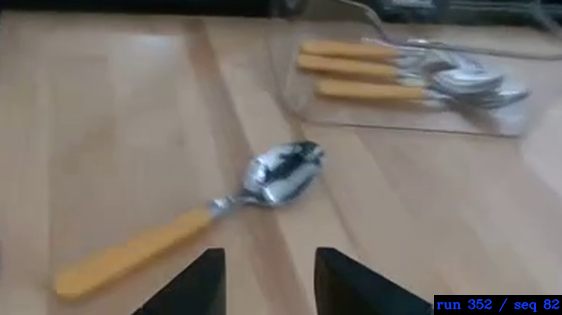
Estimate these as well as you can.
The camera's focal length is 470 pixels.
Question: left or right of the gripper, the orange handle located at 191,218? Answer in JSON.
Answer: {"value": "left"}

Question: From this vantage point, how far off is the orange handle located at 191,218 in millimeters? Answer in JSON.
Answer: {"value_mm": 282}

